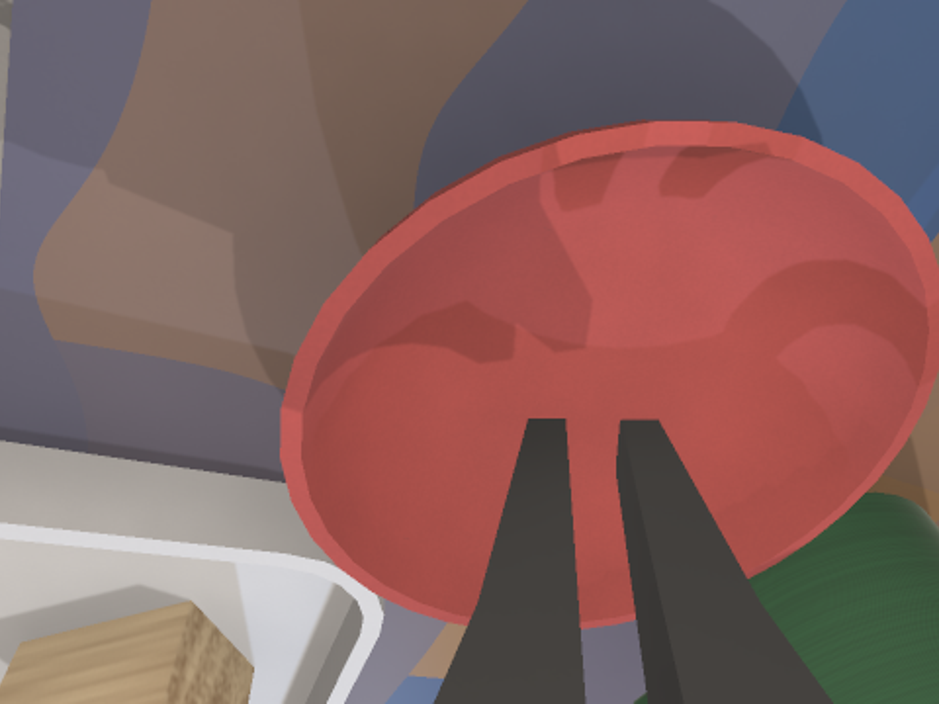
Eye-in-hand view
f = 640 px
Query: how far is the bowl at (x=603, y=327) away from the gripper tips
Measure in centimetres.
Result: Estimated at 2.5 centimetres.
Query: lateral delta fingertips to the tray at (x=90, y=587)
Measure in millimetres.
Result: 113 millimetres left, approximately.
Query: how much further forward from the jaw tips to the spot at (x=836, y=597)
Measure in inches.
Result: Approx. 0.8 inches.
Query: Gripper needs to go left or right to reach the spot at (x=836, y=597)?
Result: From what I can see, right.
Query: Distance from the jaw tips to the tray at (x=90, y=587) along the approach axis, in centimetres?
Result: Close to 1.2 centimetres.
